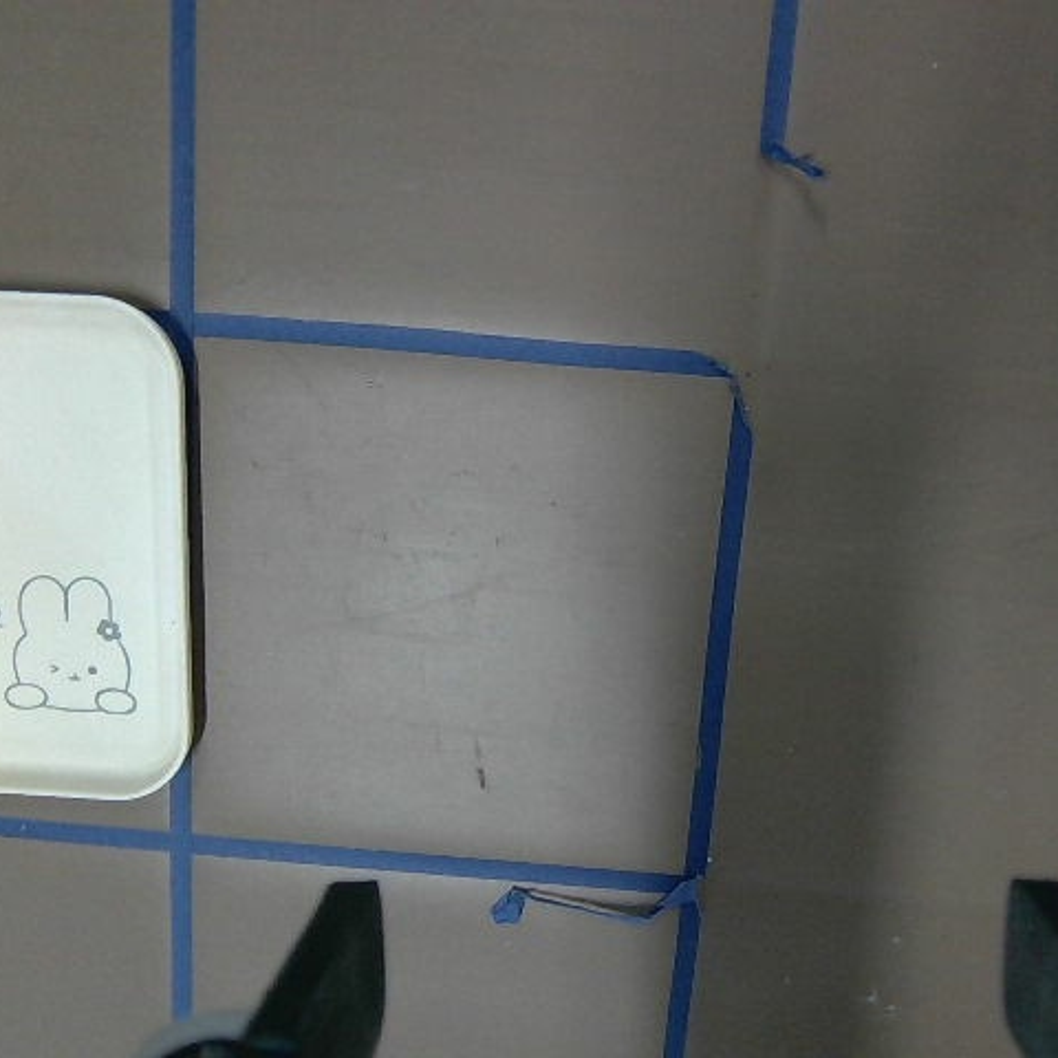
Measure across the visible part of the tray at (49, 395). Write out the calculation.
True size ≈ 22.5 cm
Edge pixels: (52, 296), (52, 794)
Size in pixels = 794 - 296 = 498 px
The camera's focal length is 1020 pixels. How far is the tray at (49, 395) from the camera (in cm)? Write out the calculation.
Depth = focal length * true size / size in pixels = 1020 * 22.5 / 498 = 46.1 cm
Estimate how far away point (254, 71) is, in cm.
41.1
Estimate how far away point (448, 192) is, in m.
0.418
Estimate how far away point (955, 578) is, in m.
0.444
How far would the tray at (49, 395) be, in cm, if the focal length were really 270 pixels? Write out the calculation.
Depth = focal length * true size / size in pixels = 270 * 22.5 / 498 = 12.2 cm
